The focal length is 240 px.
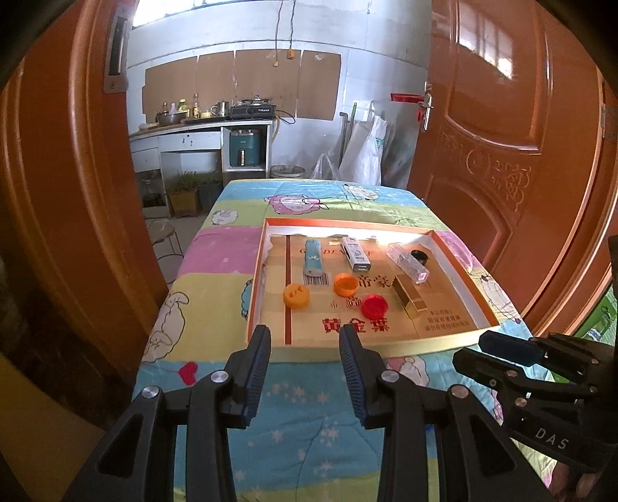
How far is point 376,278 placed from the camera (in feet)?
1.024

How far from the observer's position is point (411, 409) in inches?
2.33

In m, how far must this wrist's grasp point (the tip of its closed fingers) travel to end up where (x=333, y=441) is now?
0.112

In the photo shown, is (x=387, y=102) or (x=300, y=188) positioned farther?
(x=387, y=102)

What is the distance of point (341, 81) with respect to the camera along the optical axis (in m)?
1.538

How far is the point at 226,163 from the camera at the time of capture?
1544 millimetres

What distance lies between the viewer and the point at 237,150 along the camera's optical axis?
1522mm

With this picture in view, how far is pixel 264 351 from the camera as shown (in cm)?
10.3

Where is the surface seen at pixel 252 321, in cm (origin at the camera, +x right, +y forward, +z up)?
(-5.3, 22.3, -5.0)

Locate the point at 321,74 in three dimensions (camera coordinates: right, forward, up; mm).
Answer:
(126, 1489, 1644)

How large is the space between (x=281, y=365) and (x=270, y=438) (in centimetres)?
7.3

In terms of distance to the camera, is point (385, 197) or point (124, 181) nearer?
point (124, 181)

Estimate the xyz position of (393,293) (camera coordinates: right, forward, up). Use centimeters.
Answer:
(11.3, 29.3, -3.0)

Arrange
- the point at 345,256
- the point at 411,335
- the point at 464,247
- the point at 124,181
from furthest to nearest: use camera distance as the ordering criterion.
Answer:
the point at 464,247, the point at 345,256, the point at 411,335, the point at 124,181

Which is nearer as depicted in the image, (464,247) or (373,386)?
(373,386)

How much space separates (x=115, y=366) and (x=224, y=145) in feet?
5.429

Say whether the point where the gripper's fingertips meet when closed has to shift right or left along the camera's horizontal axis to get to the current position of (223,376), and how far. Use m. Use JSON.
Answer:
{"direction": "left", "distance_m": 0.030}

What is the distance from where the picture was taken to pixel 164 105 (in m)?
1.463

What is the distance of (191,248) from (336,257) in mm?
225

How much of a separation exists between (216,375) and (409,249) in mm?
378

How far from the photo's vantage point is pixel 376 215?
483mm

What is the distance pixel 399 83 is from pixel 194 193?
2041 millimetres

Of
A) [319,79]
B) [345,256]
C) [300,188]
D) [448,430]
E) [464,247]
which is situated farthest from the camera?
[319,79]

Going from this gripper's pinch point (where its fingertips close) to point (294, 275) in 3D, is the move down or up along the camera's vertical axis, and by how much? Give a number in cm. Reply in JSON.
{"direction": "up", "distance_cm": 2.9}

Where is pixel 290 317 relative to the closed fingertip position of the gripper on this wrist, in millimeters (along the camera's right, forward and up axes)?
(-17, 124, -17)

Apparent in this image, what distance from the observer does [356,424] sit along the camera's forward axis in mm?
171

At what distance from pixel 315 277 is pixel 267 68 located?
2.049 metres
